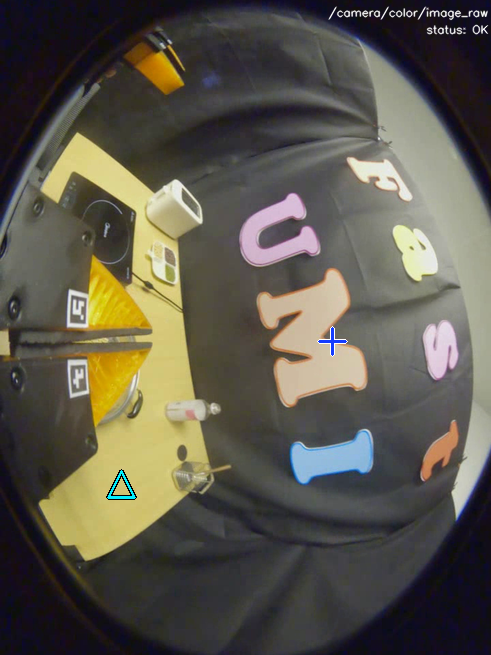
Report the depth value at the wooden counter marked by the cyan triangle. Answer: Around 33.3 centimetres.
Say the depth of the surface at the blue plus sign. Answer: Looks like 61.1 centimetres.
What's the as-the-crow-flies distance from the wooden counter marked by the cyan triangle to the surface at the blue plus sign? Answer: Straight line: 75.9 centimetres.
